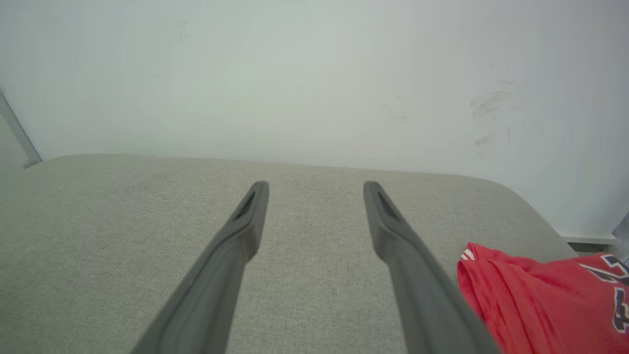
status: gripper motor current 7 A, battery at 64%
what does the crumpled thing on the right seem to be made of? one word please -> fabric
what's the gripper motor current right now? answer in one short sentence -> the gripper motor current is 7 A.
Need to know the nearer one: the crumpled red jersey garment located at (536, 300) or the surface at (121, 197). -> The closer one is the crumpled red jersey garment located at (536, 300).
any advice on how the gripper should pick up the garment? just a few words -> pinch a fold and lift gently
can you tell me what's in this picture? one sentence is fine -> two dark gripper fingers reach over a plain grey surface in front of a pale wall, with a crumpled red garment with white and dark markings at the lower right.
